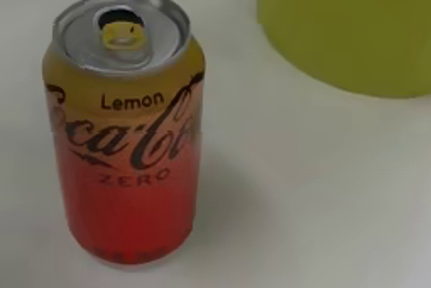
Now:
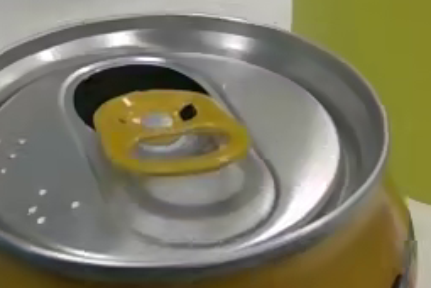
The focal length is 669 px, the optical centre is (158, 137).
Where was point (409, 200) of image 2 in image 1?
[312, 76]
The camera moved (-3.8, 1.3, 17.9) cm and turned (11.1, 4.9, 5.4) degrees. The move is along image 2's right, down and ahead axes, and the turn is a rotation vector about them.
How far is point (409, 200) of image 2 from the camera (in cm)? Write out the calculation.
Match in image 1: (312, 76)
Lens distortion: small
With the camera's turn undone = (312, 76) rotated by (-11.1, -4.9, -5.4) degrees = (252, 194)
Disparity in x = 252 − 409 = -157 px
Pixels from centre = 252 − 158 = 94 px
Depth = (focal length × move right − pixels from centre × move ahead) ÷ disparity = (669 × (-3.8) − 94 × 17.9) ÷ (-157) = (-2542.2 − 1682.6) ÷ (-157) = -4224.8 ÷ (-157) = 26.9 cm
